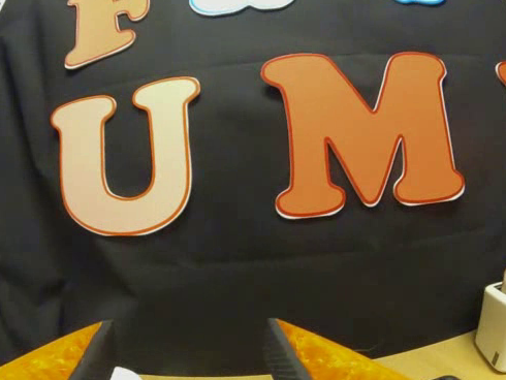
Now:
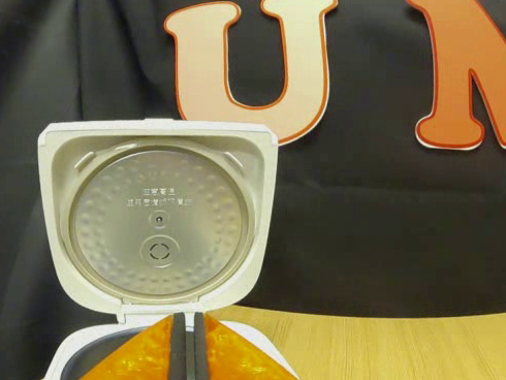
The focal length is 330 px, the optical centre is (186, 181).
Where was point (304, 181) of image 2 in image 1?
[178, 262]
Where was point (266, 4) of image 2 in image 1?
[137, 97]
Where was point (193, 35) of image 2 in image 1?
[75, 130]
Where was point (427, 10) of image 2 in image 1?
[282, 86]
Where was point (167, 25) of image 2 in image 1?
[54, 119]
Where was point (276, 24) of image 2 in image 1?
[145, 116]
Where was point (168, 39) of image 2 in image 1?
[55, 134]
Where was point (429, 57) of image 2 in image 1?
[285, 132]
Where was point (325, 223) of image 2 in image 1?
[205, 298]
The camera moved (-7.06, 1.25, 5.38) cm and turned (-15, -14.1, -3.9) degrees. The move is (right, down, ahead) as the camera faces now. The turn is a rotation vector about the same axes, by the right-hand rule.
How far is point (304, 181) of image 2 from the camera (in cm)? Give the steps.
Match in image 1: (178, 262)
Lens distortion: too large to triangulate
Estimated depth ≈ 50.1 cm
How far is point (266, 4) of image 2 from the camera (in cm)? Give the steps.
Match in image 1: (137, 97)
Lens distortion: too large to triangulate
Estimated depth ≈ 46.9 cm
